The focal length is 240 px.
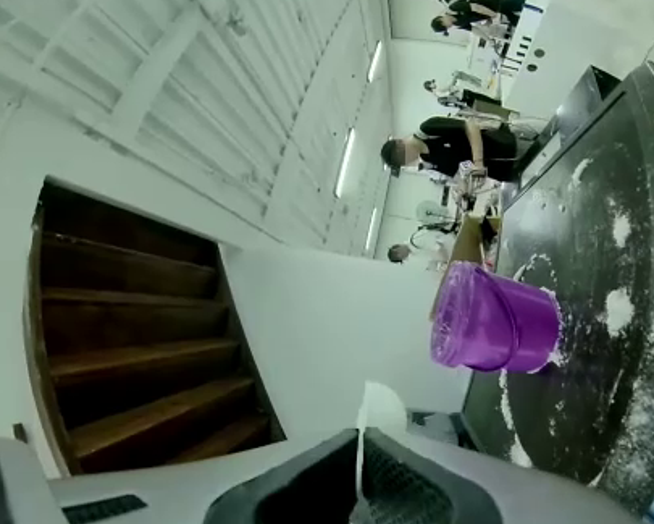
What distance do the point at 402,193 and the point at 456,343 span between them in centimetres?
569.7

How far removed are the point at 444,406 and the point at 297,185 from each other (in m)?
2.93

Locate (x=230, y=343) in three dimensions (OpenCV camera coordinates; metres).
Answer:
(-0.664, 0.525, 1.547)

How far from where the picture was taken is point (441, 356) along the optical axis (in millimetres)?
316

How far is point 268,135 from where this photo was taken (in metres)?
2.48

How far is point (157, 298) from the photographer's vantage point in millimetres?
1224

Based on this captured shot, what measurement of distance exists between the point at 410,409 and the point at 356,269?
1.02 m

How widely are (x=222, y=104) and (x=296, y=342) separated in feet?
6.35

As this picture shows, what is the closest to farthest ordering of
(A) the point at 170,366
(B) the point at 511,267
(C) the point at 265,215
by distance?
(B) the point at 511,267 → (A) the point at 170,366 → (C) the point at 265,215

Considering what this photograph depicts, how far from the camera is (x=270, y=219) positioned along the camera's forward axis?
2702 mm

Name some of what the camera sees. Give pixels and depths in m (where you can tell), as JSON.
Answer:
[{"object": "purple tub", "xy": [494, 322], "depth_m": 0.271}, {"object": "white scoop", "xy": [378, 406]}]

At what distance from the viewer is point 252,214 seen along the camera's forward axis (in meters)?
2.49

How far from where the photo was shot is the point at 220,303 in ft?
5.49

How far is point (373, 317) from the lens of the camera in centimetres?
160.9

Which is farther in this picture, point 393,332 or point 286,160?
point 286,160

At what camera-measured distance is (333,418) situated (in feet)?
4.75

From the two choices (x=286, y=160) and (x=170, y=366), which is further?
(x=286, y=160)

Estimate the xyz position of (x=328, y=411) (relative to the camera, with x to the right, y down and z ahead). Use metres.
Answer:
(-0.012, 1.011, 1.465)
